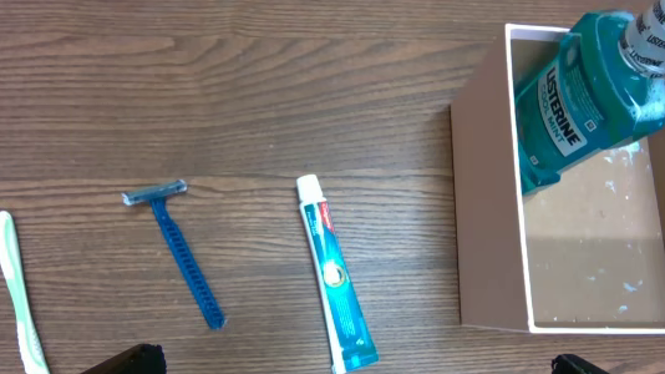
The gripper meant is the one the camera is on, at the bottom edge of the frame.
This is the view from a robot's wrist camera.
Q: Do we move right or left to line up with the blue razor at (156,193)?
A: Left
Q: What's the left/right, up/down, in/out move that gets the jaws onto the green-and-white toothbrush at (36,369) (cm)?
A: Left: 21.0 cm, down: 13.0 cm, forward: 12.5 cm
Q: Does the bottle at (593,104) lie left or right of the jaws?
A: Right
Q: How far do the arm's fingertips sit from the toothpaste tube at (355,354) (cm)?
A: 20.0 cm
